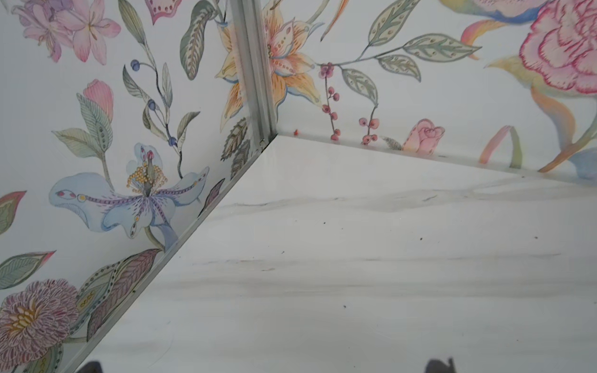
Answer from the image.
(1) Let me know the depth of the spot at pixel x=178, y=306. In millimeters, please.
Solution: 336 mm
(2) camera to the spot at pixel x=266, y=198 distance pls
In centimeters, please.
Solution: 46.2 cm
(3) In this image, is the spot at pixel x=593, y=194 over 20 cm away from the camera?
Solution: Yes
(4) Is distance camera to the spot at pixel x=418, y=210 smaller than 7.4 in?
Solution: No
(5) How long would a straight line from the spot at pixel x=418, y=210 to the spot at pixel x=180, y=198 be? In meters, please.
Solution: 0.334 m
